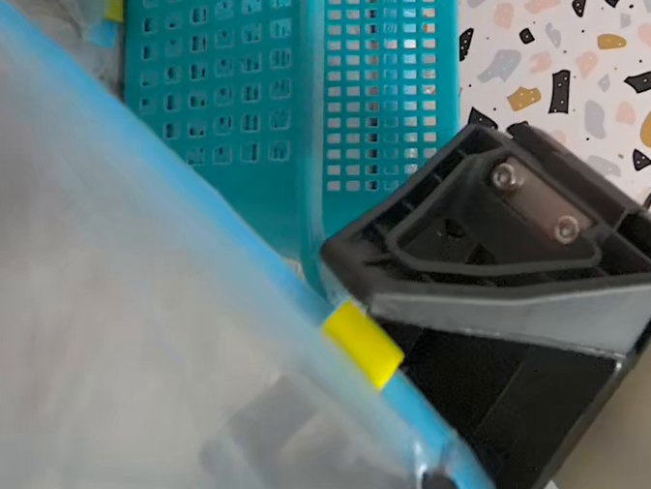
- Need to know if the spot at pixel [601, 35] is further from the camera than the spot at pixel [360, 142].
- Yes
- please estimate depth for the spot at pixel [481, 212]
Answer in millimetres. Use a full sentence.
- The spot at pixel [481, 212] sits 159 millimetres from the camera.
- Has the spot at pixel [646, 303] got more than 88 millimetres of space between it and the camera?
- Yes
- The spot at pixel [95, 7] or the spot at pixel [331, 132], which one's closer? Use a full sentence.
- The spot at pixel [331, 132] and the spot at pixel [95, 7] differ in depth, and the closer of them is the spot at pixel [95, 7].
